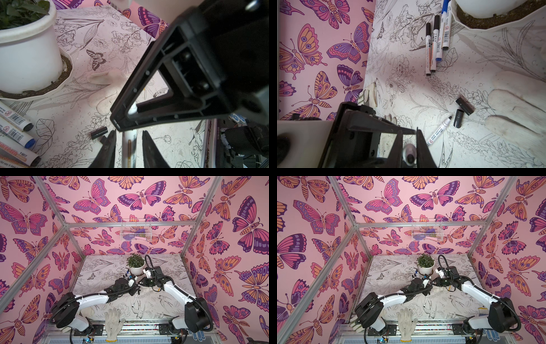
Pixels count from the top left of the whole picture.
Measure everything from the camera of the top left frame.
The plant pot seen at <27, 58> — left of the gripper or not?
Yes.
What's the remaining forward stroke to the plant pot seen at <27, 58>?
9.2 cm.
